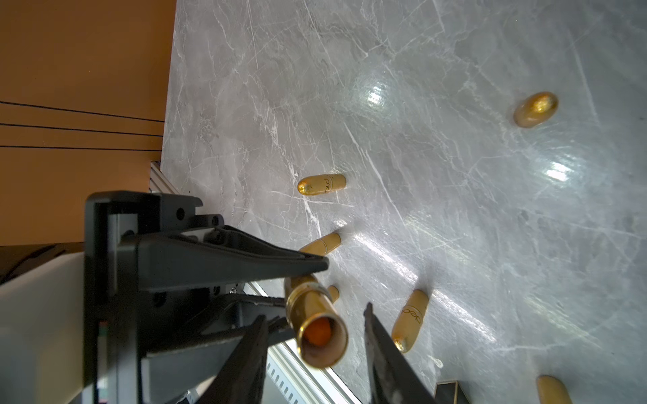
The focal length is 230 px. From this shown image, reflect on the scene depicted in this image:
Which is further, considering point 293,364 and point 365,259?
point 293,364

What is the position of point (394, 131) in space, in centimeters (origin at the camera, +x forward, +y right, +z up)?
(22.7, 7.8, 6.2)

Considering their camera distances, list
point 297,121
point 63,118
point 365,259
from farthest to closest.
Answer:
point 63,118, point 297,121, point 365,259

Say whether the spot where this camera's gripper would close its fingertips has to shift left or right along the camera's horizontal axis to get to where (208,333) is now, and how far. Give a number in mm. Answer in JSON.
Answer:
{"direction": "left", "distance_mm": 52}

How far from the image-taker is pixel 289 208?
0.322m

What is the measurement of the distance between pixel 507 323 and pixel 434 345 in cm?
6.9

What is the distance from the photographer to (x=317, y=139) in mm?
281

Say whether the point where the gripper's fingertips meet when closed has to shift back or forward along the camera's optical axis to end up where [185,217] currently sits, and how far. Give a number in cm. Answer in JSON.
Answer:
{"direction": "forward", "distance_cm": 3.6}

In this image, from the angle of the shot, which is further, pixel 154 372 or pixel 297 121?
pixel 297 121

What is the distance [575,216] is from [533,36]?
125mm

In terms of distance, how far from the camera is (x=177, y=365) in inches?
3.58

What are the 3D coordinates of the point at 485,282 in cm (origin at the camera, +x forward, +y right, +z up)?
(19.7, 14.8, -7.0)

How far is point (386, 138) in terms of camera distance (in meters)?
0.232

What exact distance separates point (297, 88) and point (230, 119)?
5.75 inches

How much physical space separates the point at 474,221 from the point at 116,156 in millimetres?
687

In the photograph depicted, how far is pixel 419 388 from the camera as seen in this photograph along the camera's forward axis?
6.1 cm

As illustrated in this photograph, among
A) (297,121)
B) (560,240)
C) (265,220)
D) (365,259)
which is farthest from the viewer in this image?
(265,220)

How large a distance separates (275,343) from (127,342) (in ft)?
0.191

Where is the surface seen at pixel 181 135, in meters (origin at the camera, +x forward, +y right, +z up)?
(0.476, -0.284, 0.121)

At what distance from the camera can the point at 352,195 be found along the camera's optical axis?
0.263 m

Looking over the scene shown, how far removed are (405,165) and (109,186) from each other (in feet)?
2.165

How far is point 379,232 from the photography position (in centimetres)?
24.8

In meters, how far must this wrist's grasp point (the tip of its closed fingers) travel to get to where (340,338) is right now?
0.025

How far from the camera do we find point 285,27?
0.289 meters

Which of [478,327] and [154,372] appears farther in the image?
[478,327]

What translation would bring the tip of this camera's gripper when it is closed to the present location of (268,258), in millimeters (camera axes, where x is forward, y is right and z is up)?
(12, -23, 24)

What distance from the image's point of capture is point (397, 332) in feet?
0.594
